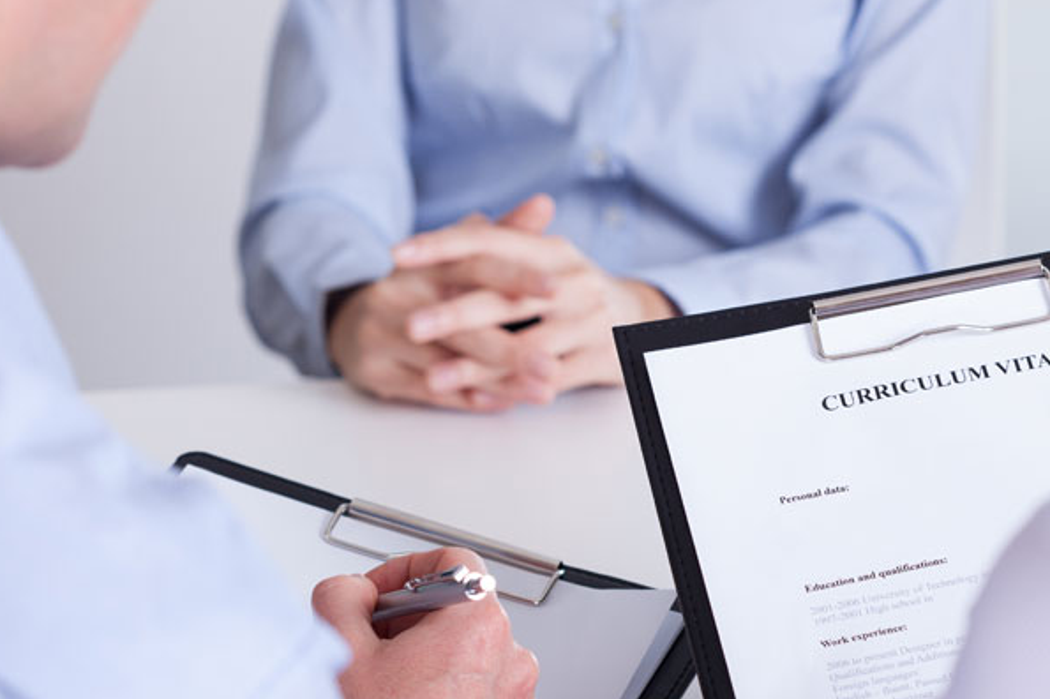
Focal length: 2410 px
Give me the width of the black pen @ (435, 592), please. Roughly 1.3 centimeters.
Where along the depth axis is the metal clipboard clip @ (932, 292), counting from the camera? Roughly 94.5 centimeters.
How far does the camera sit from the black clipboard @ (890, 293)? Roughly 94.0 centimeters.
